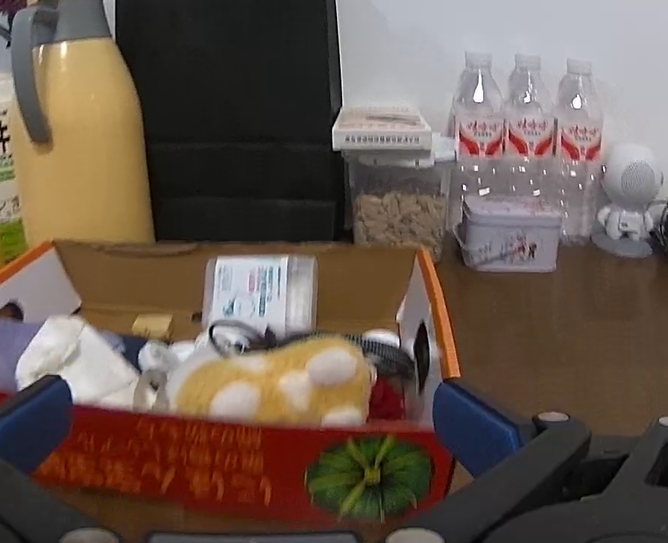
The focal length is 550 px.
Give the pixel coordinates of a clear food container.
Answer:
(398, 189)

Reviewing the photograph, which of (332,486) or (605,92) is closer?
(332,486)

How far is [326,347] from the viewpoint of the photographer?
0.275 meters

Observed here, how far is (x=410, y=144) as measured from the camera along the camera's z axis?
0.524 metres

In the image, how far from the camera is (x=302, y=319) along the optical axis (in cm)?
40.3

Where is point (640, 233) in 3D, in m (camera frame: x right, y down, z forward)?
(0.398, -0.044, 0.636)

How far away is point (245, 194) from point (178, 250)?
0.173 m

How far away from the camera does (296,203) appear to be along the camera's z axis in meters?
0.598

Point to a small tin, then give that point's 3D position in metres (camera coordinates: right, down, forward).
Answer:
(511, 233), at (0.189, -0.038, 0.565)

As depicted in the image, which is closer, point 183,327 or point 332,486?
point 332,486

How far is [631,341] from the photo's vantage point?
435mm

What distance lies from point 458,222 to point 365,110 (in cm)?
17.2

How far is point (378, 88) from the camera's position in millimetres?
660

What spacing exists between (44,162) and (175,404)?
317 millimetres

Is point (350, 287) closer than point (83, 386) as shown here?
No

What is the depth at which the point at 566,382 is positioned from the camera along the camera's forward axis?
383 mm

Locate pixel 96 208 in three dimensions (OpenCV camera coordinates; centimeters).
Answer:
(-22.4, -5.9, 49.0)

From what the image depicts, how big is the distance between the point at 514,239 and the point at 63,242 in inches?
17.56

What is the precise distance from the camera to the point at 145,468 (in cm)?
25.2
